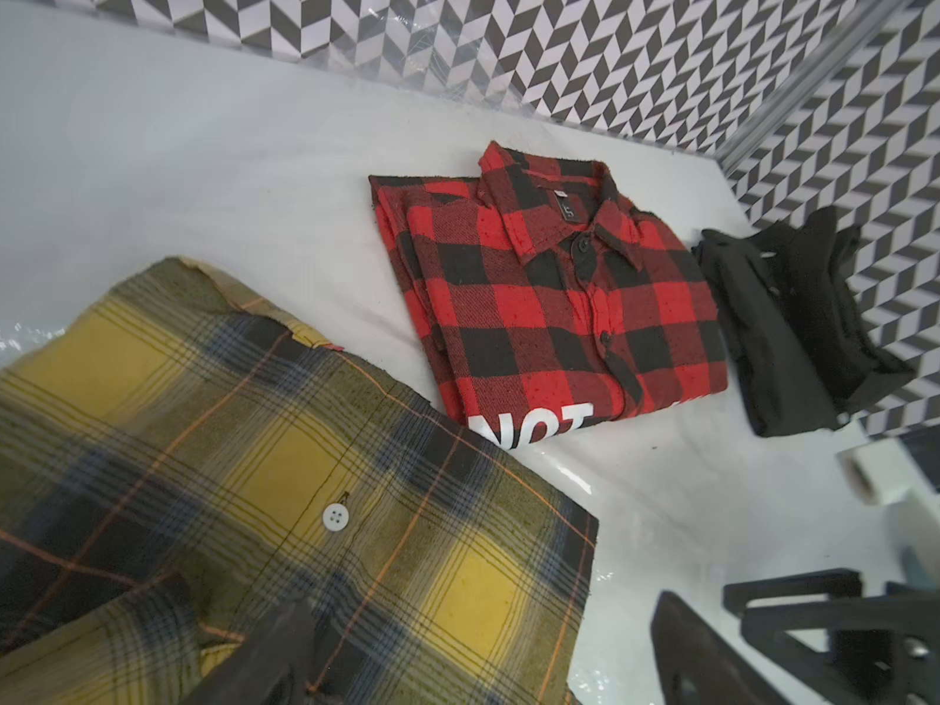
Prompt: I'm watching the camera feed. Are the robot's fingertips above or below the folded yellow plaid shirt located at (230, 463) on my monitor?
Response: The robot's fingertips appear below the folded yellow plaid shirt located at (230, 463) in the photo.

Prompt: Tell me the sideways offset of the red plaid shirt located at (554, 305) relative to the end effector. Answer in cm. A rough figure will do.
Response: Best guess: 9 cm right.

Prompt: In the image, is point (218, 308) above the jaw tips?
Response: Yep.

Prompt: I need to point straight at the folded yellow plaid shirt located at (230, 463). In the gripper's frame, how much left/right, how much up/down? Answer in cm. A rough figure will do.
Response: You'd move 10 cm left and 3 cm down.

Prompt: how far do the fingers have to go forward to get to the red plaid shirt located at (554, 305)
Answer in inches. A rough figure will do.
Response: The red plaid shirt located at (554, 305): 9 in.

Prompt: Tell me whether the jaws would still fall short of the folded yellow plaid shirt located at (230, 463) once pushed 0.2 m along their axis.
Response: nope

